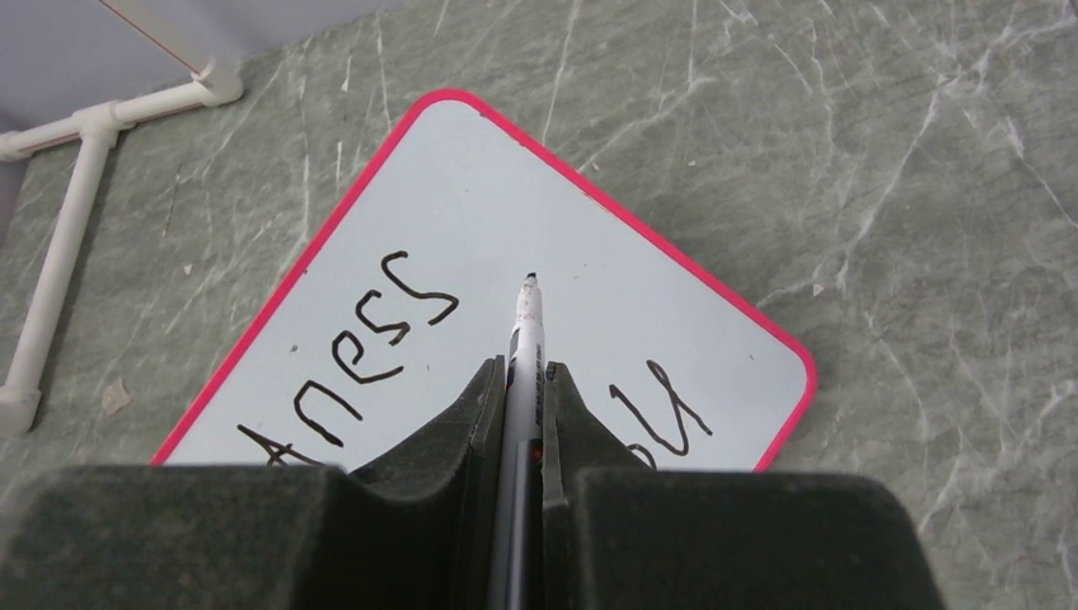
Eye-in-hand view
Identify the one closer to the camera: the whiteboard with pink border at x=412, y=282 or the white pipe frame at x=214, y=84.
whiteboard with pink border

